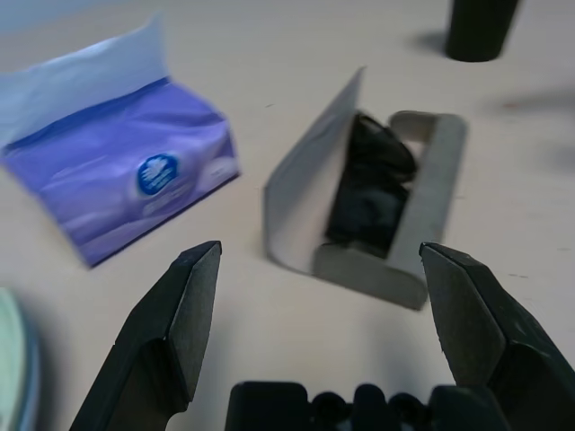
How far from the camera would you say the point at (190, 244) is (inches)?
8 in.
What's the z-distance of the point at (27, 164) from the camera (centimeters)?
18 cm.
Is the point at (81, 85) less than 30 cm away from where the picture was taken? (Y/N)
Y.
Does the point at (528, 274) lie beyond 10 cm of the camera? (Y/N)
Y.
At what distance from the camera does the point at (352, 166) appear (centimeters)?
21 cm.
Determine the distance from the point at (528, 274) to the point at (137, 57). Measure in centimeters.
24 cm.
